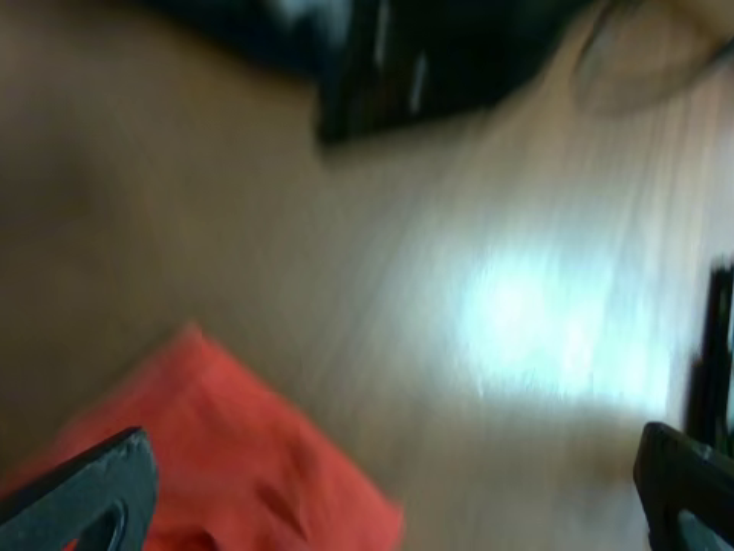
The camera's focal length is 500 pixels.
- What's the distance to pixel (404, 146) from the camera position? No need to be exact. Write numbers in words.
- Three hundred ninety-three millimetres.
- How far into the scene is pixel (730, 256), counting from the camera? No need to be exact. Write numbers in words.
- Five hundred ten millimetres.
- depth from camera for pixel (298, 294)
No need to be exact. Write numbers in words.
- Three hundred thirty-three millimetres.
- What depth does the camera see pixel (19, 485) at? No need to be exact. Write numbers in words.
- Two hundred fifty-nine millimetres.
- Find the distance between pixel (577, 392) and the camera. No need to be exact. Write numbers in words.
- Three hundred ninety-three millimetres.
- 50 millimetres — is pixel (707, 518) closer than that to the camera?
- No.
- What's the distance between pixel (104, 507) and pixel (298, 294)? No need to be exact. Write numbers in words.
- Two hundred fifty-three millimetres.
- At what distance from the camera does pixel (104, 507) appear? No need to be exact. Write numbers in words.
- Eighty-one millimetres.
